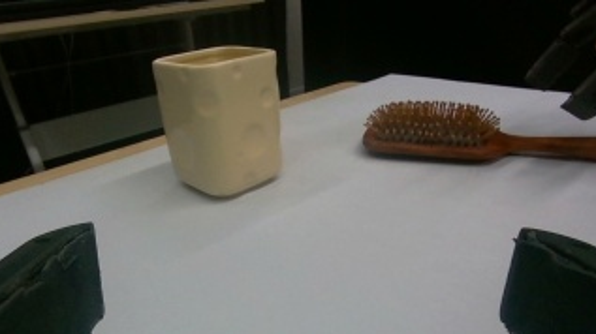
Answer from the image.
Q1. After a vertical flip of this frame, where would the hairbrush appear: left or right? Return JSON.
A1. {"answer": "right"}

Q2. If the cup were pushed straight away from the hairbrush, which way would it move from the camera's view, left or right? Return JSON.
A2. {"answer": "left"}

